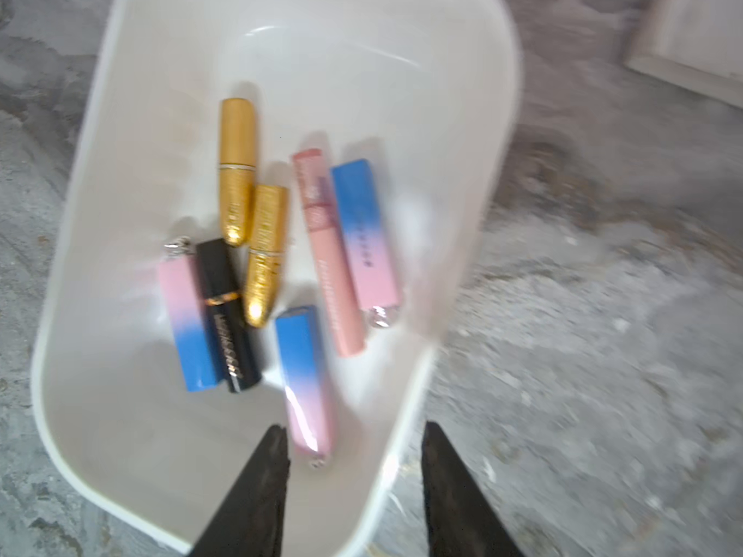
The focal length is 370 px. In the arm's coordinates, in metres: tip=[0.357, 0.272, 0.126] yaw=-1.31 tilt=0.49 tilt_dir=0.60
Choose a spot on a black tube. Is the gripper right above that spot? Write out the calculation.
Black tube: at (229, 316)
Spot straight below the gripper: (393, 336)
Gap right in the picture ≈ -0.089 m
Gap up in the picture ≈ 0.008 m
Picture right, in the arm's axes = (cos(yaw), sin(yaw)) = (cos(-1.31), sin(-1.31)) = (0.258, -0.966)
Picture up, in the arm's axes = (-sin(yaw), cos(yaw)) = (0.966, 0.258)
Move = gap right · picture right + gap up · picture up = -0.089 · (0.258, -0.966) + 0.008 · (0.966, 0.258) = (-0.015, 0.088) m
New position = tip + move = (0.357, 0.272) + (-0.015, 0.088) = (0.342, 0.360) m
Distance to move = √((-0.015)² + 0.088²) = 0.089 m
Lined up (within 0.02 m)? 0.089 ≥ 0.02, so no
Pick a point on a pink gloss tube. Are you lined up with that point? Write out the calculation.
Pink gloss tube: at (333, 254)
Spot straight below the gripper: (393, 336)
Gap right in the picture ≈ -0.029 m
Gap up in the picture ≈ 0.042 m
Picture right, in the arm's axes = (cos(yaw), sin(yaw)) = (cos(-1.31), sin(-1.31)) = (0.258, -0.966)
Picture up, in the arm's axes = (-sin(yaw), cos(yaw)) = (0.966, 0.258)
Move = gap right · picture right + gap up · picture up = -0.029 · (0.258, -0.966) + 0.042 · (0.966, 0.258) = (0.033, 0.039) m
New position = tip + move = (0.357, 0.272) + (0.033, 0.039) = (0.390, 0.311) m
Distance to move = √(0.033² + 0.039²) = 0.051 m
Lined up (within 0.02 m)? 0.051 ≥ 0.02, so no
